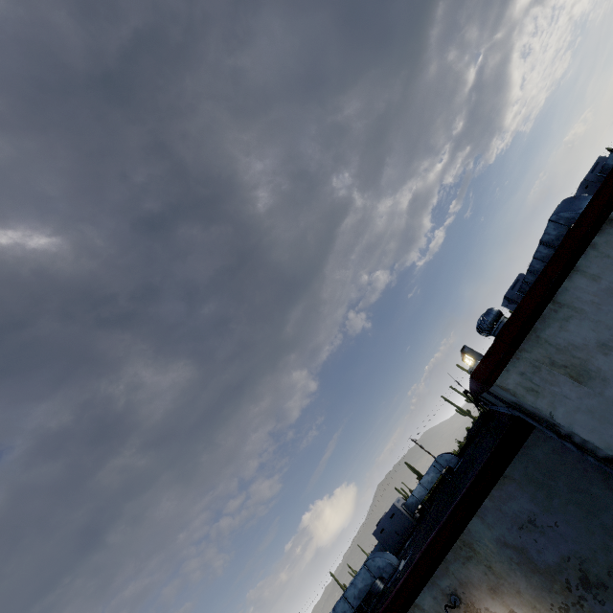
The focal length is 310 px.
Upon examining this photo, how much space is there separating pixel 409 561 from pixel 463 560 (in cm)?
314

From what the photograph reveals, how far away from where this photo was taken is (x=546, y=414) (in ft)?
11.6

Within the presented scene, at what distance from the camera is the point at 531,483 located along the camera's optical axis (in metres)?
4.64

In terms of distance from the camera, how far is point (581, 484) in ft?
14.4

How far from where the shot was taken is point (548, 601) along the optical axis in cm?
423

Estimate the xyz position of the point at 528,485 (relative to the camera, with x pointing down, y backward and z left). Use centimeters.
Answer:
(271, -465, -337)

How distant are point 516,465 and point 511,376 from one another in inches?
79.4

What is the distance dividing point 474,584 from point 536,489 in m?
1.71

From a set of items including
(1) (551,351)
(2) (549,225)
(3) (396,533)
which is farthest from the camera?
(3) (396,533)

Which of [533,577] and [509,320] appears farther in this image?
[533,577]

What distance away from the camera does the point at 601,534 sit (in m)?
4.18

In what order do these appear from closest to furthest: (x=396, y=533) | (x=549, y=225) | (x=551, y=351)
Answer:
(x=551, y=351) < (x=549, y=225) < (x=396, y=533)

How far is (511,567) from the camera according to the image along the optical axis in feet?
14.7

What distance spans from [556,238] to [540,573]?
6486 mm

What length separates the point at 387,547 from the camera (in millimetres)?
10820

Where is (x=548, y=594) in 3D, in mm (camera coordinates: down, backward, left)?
(3995, -4254, -3357)

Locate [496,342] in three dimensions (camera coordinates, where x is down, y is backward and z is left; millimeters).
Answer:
(456, -3889, -2412)

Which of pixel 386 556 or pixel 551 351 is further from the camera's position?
pixel 386 556

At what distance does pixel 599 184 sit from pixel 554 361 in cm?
1147

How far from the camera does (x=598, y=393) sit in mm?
3395

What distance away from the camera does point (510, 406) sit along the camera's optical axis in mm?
5152

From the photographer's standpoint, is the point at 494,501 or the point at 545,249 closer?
the point at 494,501

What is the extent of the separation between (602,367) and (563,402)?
57 centimetres
